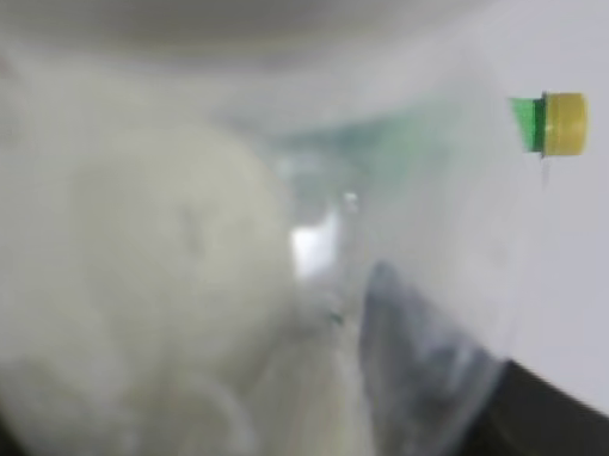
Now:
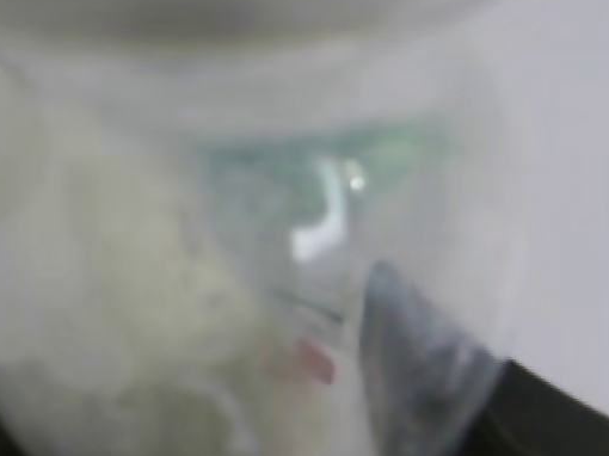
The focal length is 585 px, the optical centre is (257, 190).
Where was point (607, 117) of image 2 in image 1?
out of view
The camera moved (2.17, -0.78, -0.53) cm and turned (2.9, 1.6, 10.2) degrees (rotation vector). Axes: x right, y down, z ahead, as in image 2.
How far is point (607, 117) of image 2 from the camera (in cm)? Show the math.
Same point in image 1: out of view, so can't triangulate
Estimated depth: about 27.8 cm
